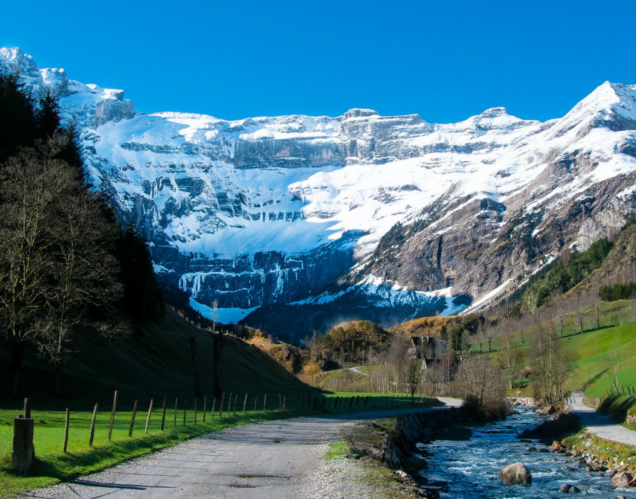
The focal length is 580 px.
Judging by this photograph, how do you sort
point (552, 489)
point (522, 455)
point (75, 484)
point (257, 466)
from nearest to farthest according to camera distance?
1. point (75, 484)
2. point (257, 466)
3. point (552, 489)
4. point (522, 455)

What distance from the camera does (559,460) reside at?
146ft

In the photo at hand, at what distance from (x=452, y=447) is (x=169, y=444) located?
3482cm

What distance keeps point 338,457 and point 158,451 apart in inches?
309

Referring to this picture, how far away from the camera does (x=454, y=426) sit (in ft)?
231

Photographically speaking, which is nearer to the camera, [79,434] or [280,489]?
[280,489]

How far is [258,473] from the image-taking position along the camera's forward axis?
840 inches

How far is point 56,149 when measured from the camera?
4451 cm

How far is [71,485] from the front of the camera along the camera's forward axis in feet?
56.6

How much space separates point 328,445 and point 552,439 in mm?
35224

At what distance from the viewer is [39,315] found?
41705mm

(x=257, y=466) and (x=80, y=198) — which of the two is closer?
(x=257, y=466)

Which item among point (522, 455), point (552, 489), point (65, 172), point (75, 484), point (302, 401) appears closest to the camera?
point (75, 484)

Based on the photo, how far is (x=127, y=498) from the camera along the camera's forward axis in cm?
1639

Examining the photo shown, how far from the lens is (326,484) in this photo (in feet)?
65.7

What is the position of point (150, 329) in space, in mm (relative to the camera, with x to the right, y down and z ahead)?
(-20761, 9941, 73014)

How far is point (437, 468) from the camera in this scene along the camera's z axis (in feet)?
134

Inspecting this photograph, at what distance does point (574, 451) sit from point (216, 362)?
3230 cm

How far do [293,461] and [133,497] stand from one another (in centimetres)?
929

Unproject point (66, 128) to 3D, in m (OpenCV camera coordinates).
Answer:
(-31.72, -15.37, 73.87)

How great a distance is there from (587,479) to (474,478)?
7.11 m

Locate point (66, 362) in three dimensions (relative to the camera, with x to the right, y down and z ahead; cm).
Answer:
(-1988, 894, 4681)
